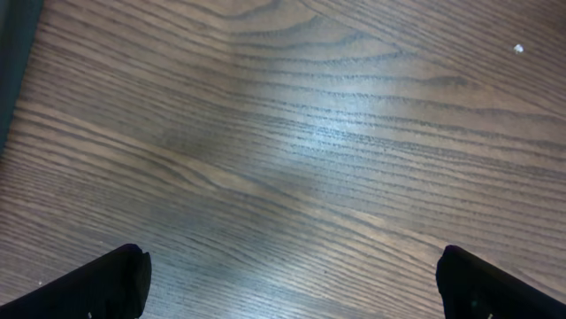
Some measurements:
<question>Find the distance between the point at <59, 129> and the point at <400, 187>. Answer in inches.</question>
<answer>9.5 inches</answer>
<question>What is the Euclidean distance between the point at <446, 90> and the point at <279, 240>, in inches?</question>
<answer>6.5 inches</answer>
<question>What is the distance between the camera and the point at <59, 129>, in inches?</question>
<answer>7.5 inches</answer>
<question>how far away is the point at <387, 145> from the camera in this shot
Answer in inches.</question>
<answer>8.3 inches</answer>
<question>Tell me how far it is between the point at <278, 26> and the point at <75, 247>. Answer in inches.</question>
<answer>8.2 inches</answer>
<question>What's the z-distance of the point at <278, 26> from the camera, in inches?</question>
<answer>7.7 inches</answer>
